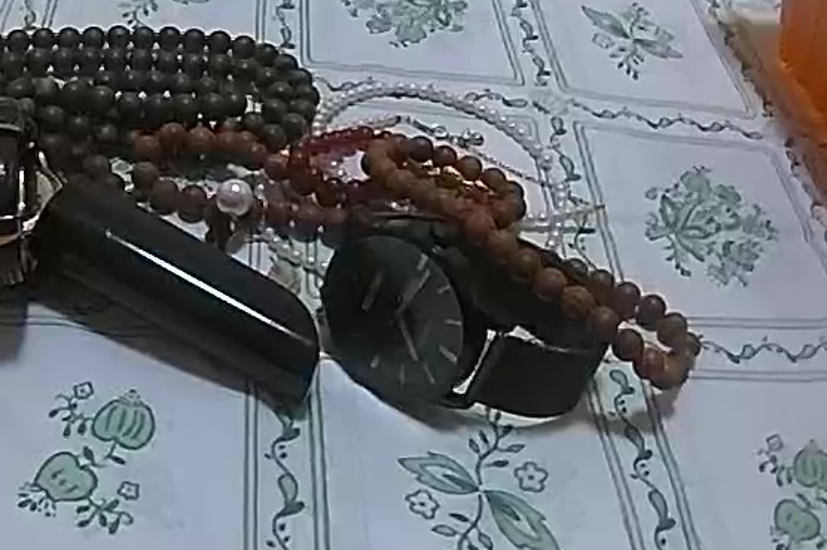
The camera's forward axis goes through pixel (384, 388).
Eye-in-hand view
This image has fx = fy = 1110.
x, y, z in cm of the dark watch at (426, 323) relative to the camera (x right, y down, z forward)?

(1.9, -0.1, 24.6)

